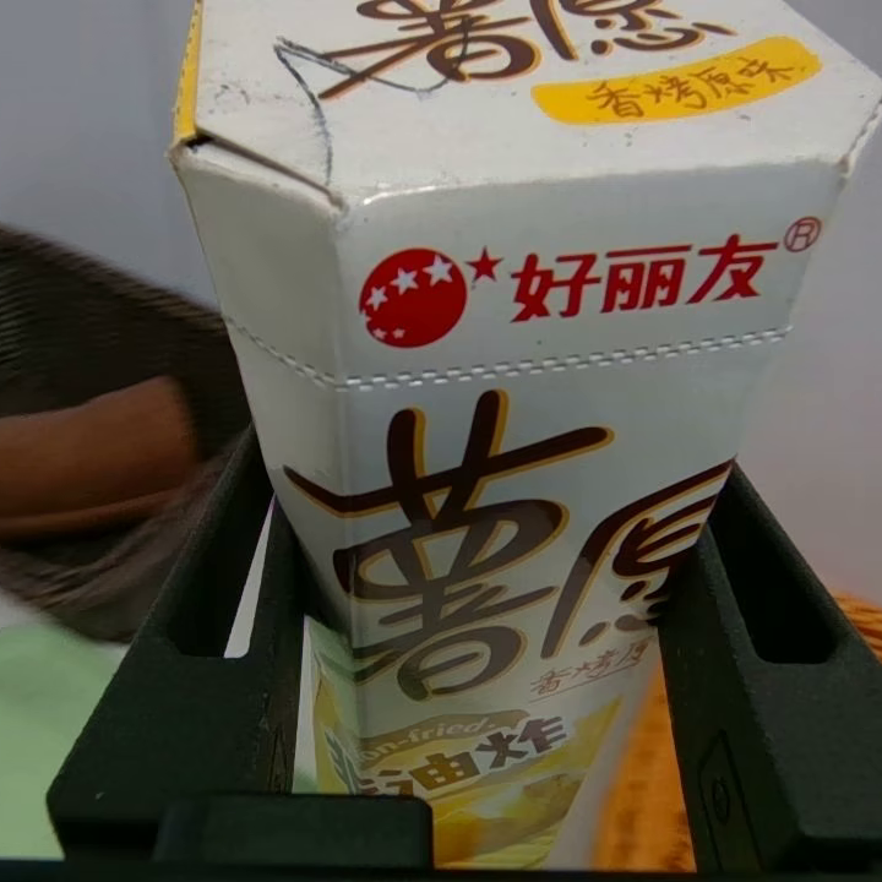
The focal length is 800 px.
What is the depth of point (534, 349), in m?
0.073
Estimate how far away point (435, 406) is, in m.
0.076
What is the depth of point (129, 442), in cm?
42.0
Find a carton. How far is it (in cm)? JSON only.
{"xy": [516, 185], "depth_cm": 6.1}
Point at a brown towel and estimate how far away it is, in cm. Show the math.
Pixel: (75, 469)
Opposite edges: (58, 410), (87, 529)
Apparent size = sqrt((87 - 58)^2 + (529 - 410)^2) = 122 px
Real size: about 6.5 cm
Distance from the camera = focal length * real size / apparent size = 800 * 6.5 / 122 = 42.6 cm
